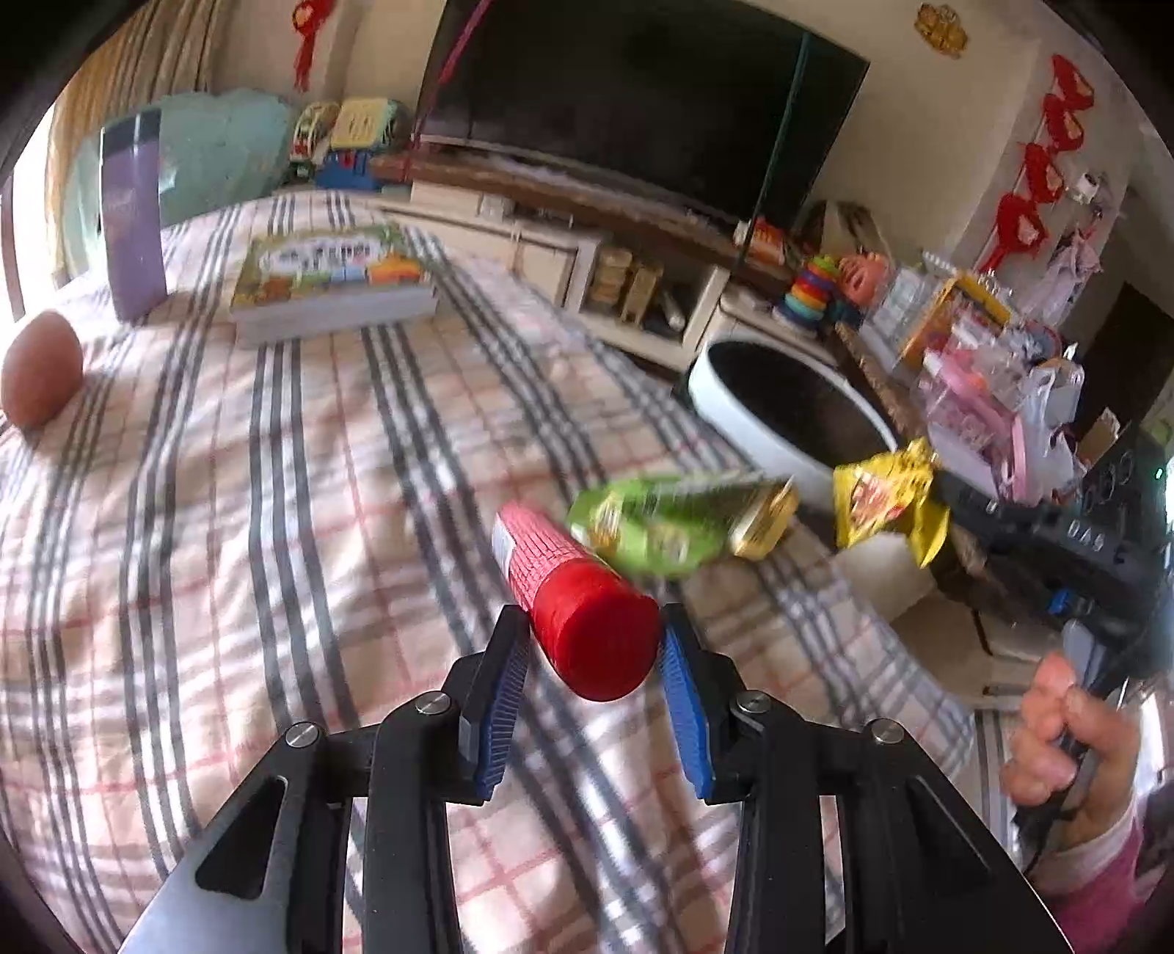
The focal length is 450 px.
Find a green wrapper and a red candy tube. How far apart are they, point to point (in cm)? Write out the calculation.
Green wrapper: pixel (661, 525), depth ≈ 20.9 cm
Red candy tube: pixel (580, 602), depth ≈ 10.7 cm
Difference in the image plane ≈ 3.7 cm
Depth difference = 20.9 − 10.7 = 10.2 cm
Total distance = √(difference in the image plane² + depth difference²) = √(3.7² + 10.2²) = 10.9 cm
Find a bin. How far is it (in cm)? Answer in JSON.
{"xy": [749, 434], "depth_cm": 29.3}
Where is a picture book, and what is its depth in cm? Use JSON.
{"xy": [331, 287], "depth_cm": 26.9}
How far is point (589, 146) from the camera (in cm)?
101.6
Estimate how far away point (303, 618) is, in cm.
15.2
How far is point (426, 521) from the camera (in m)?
0.200
